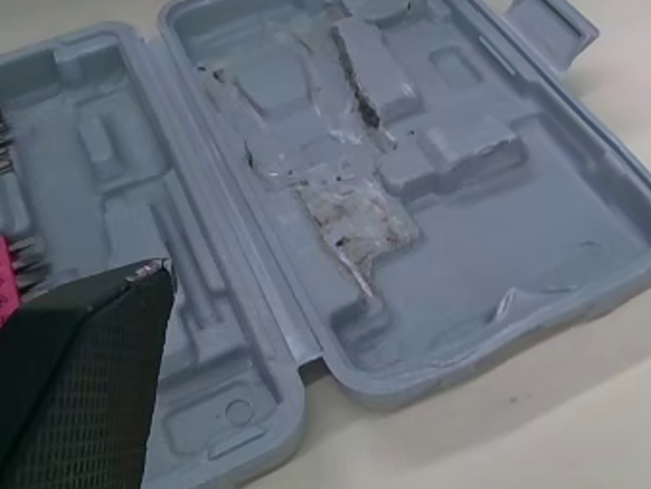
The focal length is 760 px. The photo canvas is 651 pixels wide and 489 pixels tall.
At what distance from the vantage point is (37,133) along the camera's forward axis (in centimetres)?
29.7

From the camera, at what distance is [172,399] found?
224 mm

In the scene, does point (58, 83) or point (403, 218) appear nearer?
point (403, 218)

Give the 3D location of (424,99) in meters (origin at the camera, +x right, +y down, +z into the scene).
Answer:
(0.038, -0.055, 0.284)

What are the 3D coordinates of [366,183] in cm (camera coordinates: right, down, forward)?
(1.5, -2.2, 26.7)

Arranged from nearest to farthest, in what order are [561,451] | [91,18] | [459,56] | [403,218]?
[561,451]
[403,218]
[459,56]
[91,18]

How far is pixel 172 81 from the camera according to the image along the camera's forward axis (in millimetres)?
299

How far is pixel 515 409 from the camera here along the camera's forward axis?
0.712 feet

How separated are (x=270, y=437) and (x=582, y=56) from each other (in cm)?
20.1

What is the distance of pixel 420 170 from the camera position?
0.263 metres

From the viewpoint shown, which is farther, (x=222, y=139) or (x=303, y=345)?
(x=222, y=139)

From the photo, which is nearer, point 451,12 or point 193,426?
point 193,426

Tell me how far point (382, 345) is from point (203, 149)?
0.101m

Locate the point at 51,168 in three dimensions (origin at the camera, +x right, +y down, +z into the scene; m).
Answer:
(-0.101, -0.029, 0.285)

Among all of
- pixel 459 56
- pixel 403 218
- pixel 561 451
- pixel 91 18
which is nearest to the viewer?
pixel 561 451

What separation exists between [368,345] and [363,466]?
36 millimetres

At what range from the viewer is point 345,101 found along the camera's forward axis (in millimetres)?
291

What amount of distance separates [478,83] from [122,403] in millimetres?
228

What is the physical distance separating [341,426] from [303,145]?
0.108 metres

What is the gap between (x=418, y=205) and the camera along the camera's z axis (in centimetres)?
26.1

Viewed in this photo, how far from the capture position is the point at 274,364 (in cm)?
22.0

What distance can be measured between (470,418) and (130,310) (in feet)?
0.493

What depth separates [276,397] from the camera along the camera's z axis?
216 mm
